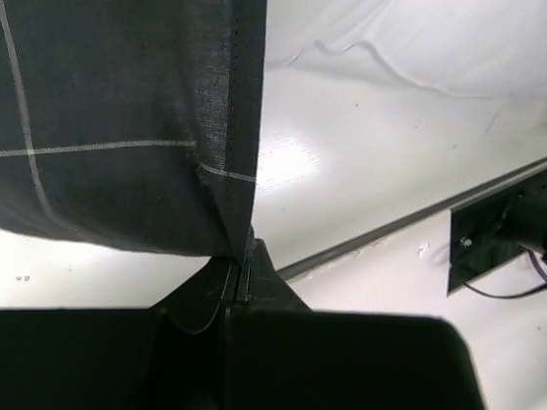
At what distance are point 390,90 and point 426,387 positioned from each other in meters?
0.359

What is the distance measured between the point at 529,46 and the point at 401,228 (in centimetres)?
23.1

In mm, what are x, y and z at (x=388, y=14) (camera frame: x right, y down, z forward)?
(97, -162, 328)

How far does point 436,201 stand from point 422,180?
0.037 m

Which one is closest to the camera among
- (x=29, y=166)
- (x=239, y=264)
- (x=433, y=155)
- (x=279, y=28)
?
(x=239, y=264)

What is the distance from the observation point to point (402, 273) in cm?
44.7

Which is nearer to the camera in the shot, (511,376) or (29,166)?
(29,166)

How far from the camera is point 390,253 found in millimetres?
425

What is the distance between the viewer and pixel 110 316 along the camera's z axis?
0.109 feet

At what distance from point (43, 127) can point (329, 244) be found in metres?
0.272

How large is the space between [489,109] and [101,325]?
18.59 inches

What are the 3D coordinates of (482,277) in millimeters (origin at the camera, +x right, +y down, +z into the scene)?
(274, 95, 516)

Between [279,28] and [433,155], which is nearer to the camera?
[279,28]

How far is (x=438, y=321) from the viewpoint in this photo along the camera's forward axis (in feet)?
0.114

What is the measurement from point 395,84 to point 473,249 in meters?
0.250

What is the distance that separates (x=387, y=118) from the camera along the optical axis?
365 mm

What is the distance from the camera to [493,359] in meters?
0.608

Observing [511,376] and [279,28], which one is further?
[511,376]

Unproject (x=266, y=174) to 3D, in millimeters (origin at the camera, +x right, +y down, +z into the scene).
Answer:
(-7, -26, 331)

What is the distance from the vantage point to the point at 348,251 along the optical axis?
0.401m

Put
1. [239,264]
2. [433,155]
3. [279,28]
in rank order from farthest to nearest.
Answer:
[433,155] → [279,28] → [239,264]

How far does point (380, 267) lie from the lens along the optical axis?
427 millimetres

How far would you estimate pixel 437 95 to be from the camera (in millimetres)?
382
